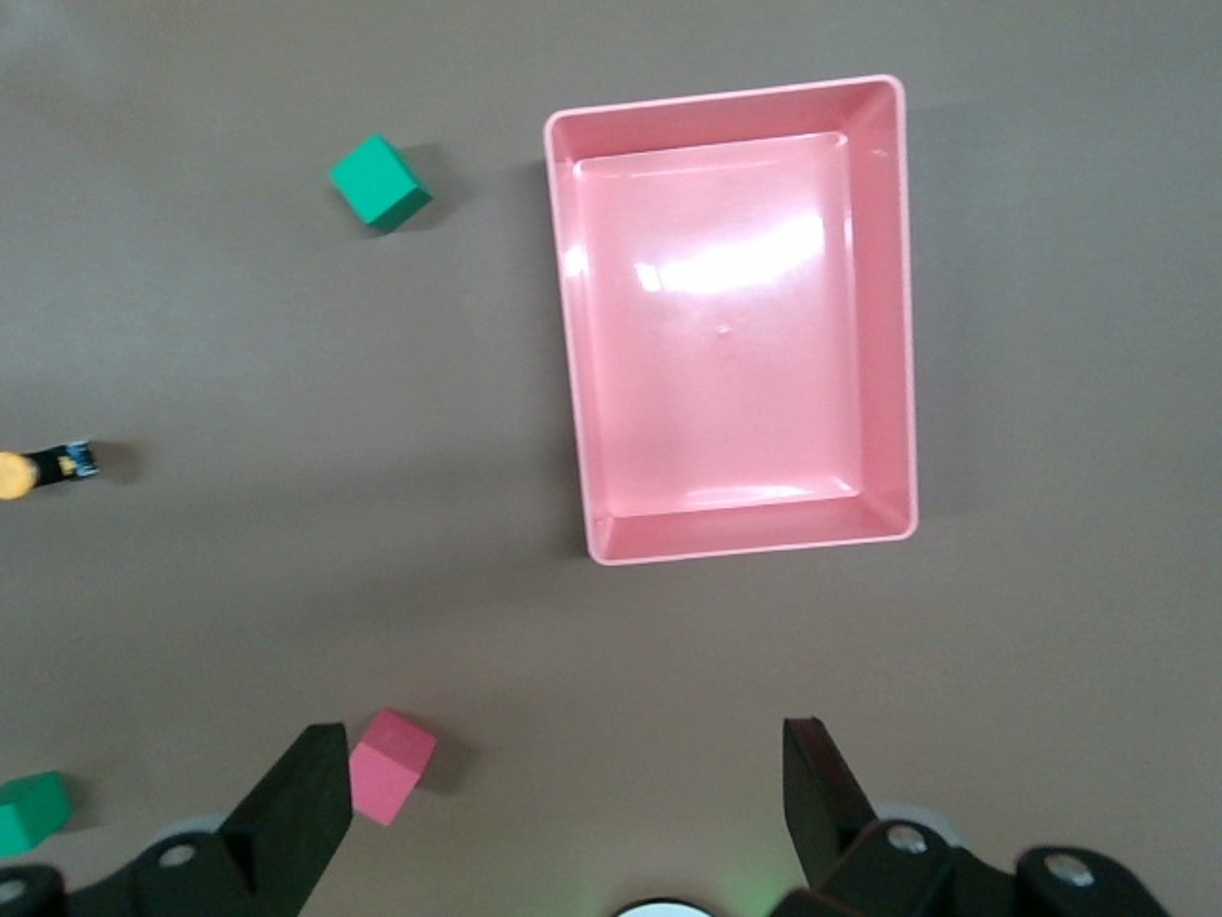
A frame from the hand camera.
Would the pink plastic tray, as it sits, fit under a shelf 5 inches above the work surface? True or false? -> true
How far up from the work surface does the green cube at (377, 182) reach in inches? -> 2.0 inches
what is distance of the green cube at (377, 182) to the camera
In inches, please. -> 21.8 inches
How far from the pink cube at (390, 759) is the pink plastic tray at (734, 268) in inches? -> 19.9 inches
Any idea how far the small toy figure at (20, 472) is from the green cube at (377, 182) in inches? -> 14.5 inches
